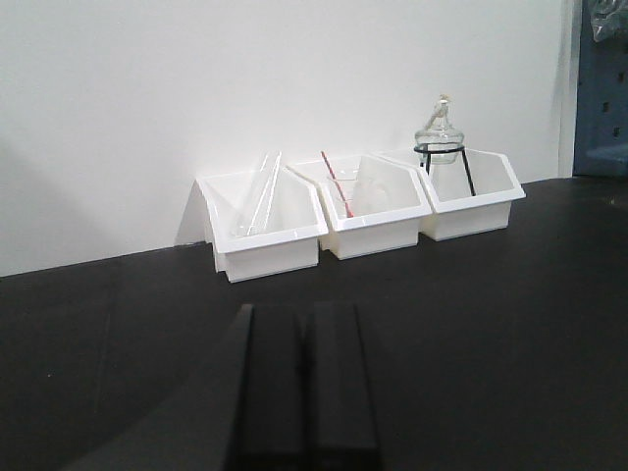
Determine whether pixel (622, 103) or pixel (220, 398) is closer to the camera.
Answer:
pixel (220, 398)
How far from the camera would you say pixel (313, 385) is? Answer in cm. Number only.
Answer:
8.5
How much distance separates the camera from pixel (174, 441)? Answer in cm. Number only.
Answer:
6.8
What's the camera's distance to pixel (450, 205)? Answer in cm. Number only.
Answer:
70.9
